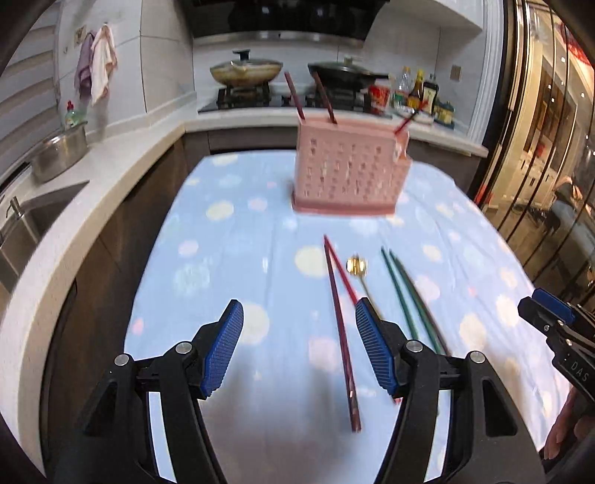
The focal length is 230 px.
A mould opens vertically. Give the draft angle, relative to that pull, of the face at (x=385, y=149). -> about 2°
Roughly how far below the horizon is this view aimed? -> about 44°
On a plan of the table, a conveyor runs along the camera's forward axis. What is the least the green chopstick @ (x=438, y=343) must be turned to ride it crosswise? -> about 76°
